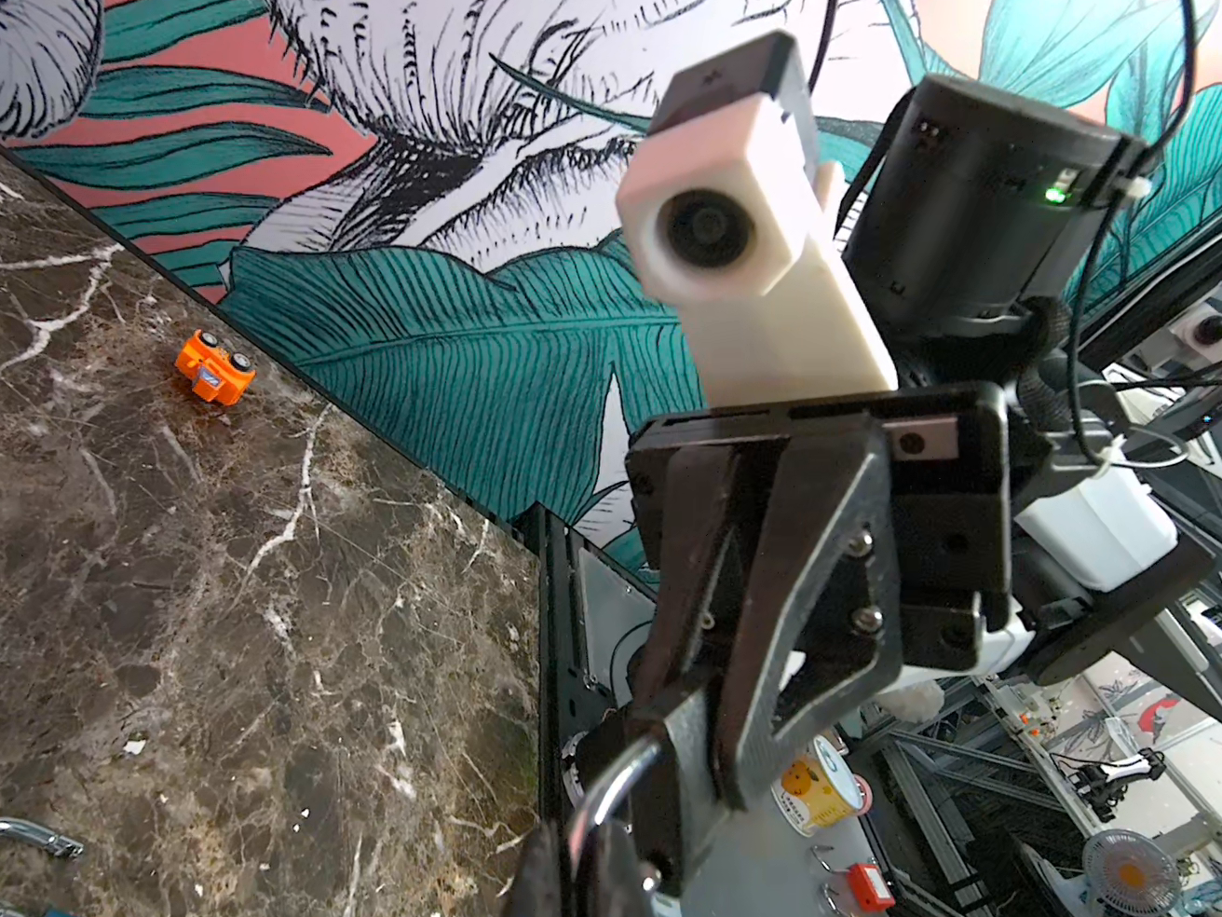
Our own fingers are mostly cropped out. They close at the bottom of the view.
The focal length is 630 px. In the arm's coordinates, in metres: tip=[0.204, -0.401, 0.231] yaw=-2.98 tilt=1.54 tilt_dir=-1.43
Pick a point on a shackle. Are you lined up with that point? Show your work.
Shackle: pixel (607, 792)
Spot straight below the gripper: below the image
Error right in the image ≈ 0.004 m
Error up in the image ≈ 0.011 m
Image right, in the arm's axes = (cos(yaw), sin(yaw)) = (cos(-2.98), sin(-2.98)) = (-0.987, -0.161)
Image up, in the arm's axes = (-sin(yaw), cos(yaw)) = (0.161, -0.987)
Move = error right · image right + error up · image up = 0.004 · (-0.987, -0.161) + 0.011 · (0.161, -0.987) = (-0.002, -0.012) m
Target = tip + move = (0.204, -0.401) + (-0.002, -0.012) = (0.202, -0.413) m
Length of the move = √((-0.002)² + (-0.012)²) = 0.012 m
Lined up (within 0.02 m)? 0.012 < 0.02, so yes
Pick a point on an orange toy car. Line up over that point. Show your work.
Orange toy car: pixel (213, 376)
Spot straight below the gripper: below the image
Error right in the image ≈ -0.148 m
Error up in the image ≈ 0.342 m
Image right, in the arm's axes = (cos(yaw), sin(yaw)) = (cos(-2.98), sin(-2.98)) = (-0.987, -0.161)
Image up, in the arm's axes = (-sin(yaw), cos(yaw)) = (0.161, -0.987)
Move = error right · image right + error up · image up = -0.148 · (-0.987, -0.161) + 0.342 · (0.161, -0.987) = (0.201, -0.314) m
Target = tip + move = (0.204, -0.401) + (0.201, -0.314) = (0.405, -0.715) m
Length of the move = √(0.201² + (-0.314)²) = 0.373 m
Lined up already (within 0.02 m)? 0.373 ≥ 0.02, so no
